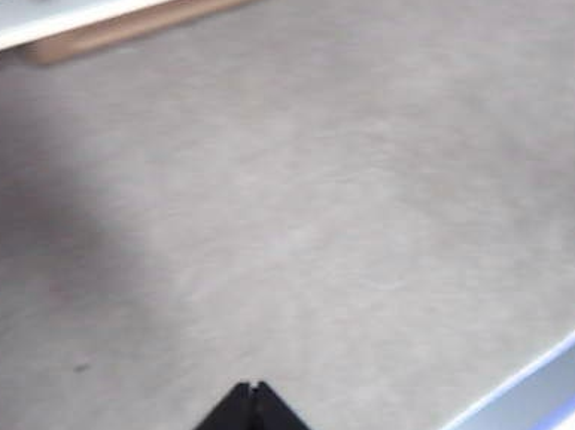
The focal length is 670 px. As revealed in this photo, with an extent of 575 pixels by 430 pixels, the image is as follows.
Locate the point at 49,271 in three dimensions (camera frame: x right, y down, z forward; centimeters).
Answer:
(-10.3, 2.5, 28.9)

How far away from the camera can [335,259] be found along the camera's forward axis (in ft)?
1.071

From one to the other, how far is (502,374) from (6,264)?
23.5 centimetres

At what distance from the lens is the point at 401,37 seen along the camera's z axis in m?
0.386

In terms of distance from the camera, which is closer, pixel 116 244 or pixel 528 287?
pixel 116 244

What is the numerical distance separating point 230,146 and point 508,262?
15.3 cm

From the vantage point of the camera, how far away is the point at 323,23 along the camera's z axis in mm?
376

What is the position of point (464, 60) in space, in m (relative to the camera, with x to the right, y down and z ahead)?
(0.098, -0.085, 0.391)

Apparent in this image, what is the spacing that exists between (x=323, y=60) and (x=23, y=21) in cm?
15.4

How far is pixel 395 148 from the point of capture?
1.176 feet

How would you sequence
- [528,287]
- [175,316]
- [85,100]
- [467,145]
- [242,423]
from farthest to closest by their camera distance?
[467,145]
[528,287]
[85,100]
[175,316]
[242,423]

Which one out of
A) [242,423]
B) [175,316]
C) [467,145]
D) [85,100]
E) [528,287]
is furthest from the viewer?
[467,145]

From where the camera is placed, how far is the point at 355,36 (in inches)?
14.86

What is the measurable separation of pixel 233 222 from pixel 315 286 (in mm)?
49

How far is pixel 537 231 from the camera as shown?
1.189ft

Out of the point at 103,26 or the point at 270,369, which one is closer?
the point at 270,369

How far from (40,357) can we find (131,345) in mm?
38

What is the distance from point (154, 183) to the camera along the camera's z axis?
1.039ft

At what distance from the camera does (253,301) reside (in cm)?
30.8

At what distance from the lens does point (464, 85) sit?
1.262 feet

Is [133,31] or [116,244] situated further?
[133,31]

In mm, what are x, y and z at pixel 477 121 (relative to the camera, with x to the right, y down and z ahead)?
(102, -50, 379)

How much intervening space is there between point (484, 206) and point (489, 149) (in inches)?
1.33
